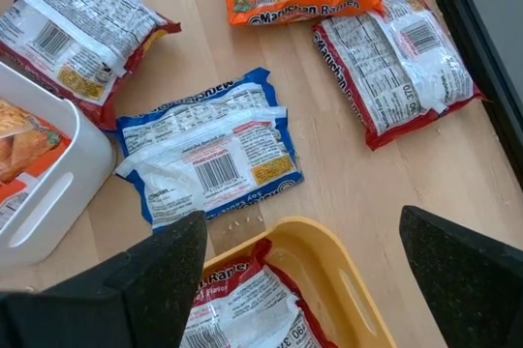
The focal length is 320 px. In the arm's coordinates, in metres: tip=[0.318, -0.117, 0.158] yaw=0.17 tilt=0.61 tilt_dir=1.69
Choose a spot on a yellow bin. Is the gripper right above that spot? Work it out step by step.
Yellow bin: pixel (308, 254)
Spot straight below the gripper: (280, 241)
Offset right in the picture: about 0.024 m
Offset up in the picture: about -0.010 m
Picture right, in the arm's axes = (cos(yaw), sin(yaw)) = (cos(0.17), sin(0.17)) = (0.986, 0.169)
Picture up, in the arm's axes = (-sin(yaw), cos(yaw)) = (-0.169, 0.986)
Move = offset right * picture right + offset up * picture up = 0.024 * (0.986, 0.169) + (-0.010) * (-0.169, 0.986) = (0.025, -0.006) m
New position = tip + move = (0.318, -0.117) + (0.025, -0.006) = (0.343, -0.123) m
Distance to move = sqrt(0.025^2 + (-0.006)^2) = 0.026 m
Lined up (within 0.02 m)? 0.026 >= 0.02, so no
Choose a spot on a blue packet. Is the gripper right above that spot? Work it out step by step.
Blue packet: pixel (244, 93)
Spot straight below the gripper: (280, 241)
Offset right in the picture: about -0.029 m
Offset up in the picture: about 0.124 m
Picture right, in the arm's axes = (cos(yaw), sin(yaw)) = (cos(0.17), sin(0.17)) = (0.986, 0.169)
Picture up, in the arm's axes = (-sin(yaw), cos(yaw)) = (-0.169, 0.986)
Move = offset right * picture right + offset up * picture up = -0.029 * (0.986, 0.169) + 0.124 * (-0.169, 0.986) = (-0.050, 0.117) m
New position = tip + move = (0.318, -0.117) + (-0.050, 0.117) = (0.268, 0.000) m
Distance to move = sqrt((-0.050)^2 + 0.117^2) = 0.127 m
Lined up (within 0.02 m)? 0.127 >= 0.02, so no
